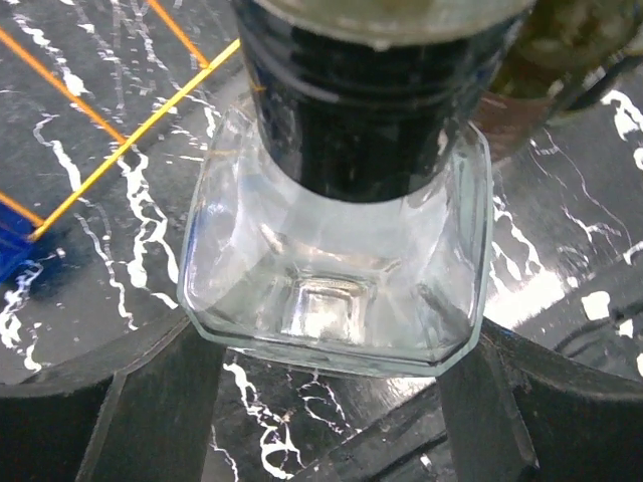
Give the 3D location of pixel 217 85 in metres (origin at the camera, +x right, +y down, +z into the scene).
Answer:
(-0.082, -0.122, 0.345)

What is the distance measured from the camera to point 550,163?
316 millimetres

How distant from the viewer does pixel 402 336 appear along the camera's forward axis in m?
0.104

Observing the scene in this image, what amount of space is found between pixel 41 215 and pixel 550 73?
0.357 m

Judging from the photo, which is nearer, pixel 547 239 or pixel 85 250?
pixel 547 239

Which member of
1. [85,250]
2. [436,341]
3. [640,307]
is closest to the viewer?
[436,341]

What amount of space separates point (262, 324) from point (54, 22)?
15.20 inches

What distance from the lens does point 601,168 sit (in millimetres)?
312

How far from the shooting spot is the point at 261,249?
10.5cm

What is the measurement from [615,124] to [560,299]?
13.9cm

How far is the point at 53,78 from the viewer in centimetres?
35.5

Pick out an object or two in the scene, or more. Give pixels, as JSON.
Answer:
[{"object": "clear square bottle", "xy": [339, 291]}]

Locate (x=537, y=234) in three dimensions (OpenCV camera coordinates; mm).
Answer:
(157, -5, 310)

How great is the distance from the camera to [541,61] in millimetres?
141

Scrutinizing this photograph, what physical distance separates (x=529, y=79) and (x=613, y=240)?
0.708 feet

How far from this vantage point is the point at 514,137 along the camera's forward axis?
7.33 inches

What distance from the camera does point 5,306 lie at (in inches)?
13.15

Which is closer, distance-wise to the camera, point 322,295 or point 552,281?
point 322,295
